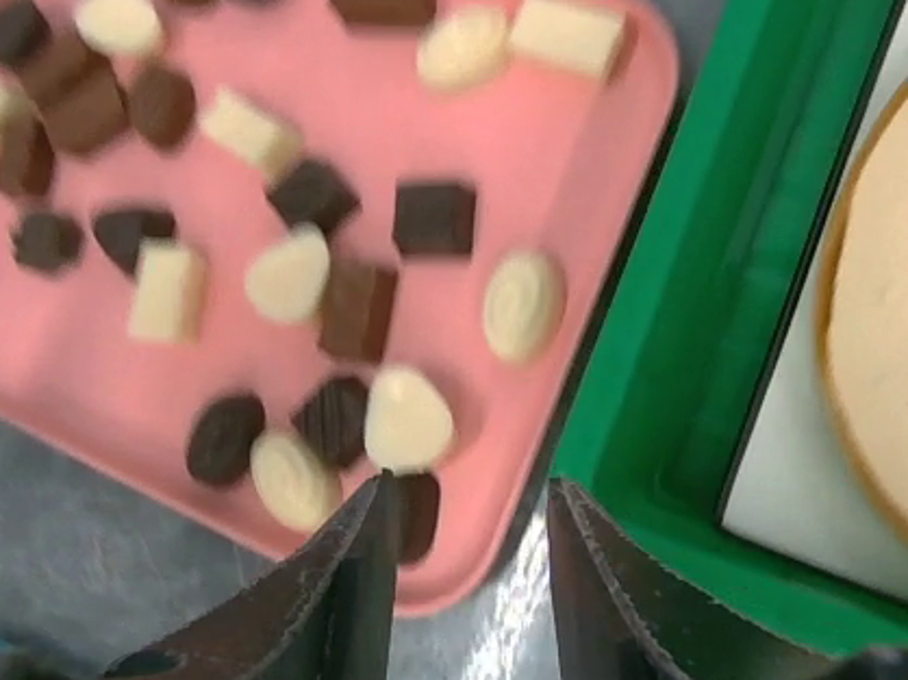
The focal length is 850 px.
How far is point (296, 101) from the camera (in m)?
0.330
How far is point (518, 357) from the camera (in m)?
0.277
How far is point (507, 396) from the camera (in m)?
0.285
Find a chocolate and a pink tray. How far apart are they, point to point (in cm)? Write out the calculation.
Chocolate: at (435, 213), depth ≈ 28.8 cm
Pink tray: at (557, 148), depth ≈ 29.4 cm
Offset across the image ≈ 4.8 cm
Depth offset = 29.4 - 28.8 = 0.6 cm
Total distance = √(offset across the image² + depth offset²) = √(4.8² + 0.6²) = 4.8 cm
